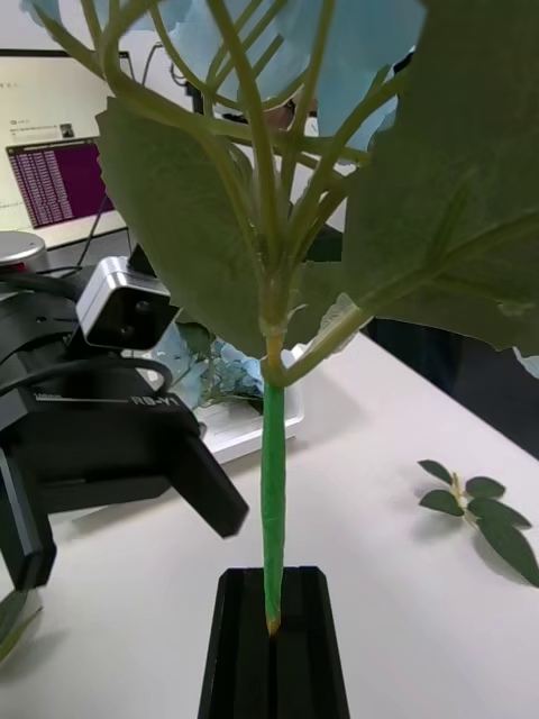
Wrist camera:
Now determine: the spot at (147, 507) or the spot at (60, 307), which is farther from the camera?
The spot at (147, 507)
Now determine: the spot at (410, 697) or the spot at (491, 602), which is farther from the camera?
The spot at (491, 602)
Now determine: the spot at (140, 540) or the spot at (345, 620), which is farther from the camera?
The spot at (140, 540)
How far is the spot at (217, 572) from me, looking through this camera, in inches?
17.6 inches
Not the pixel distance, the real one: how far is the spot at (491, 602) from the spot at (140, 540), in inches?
14.0 inches
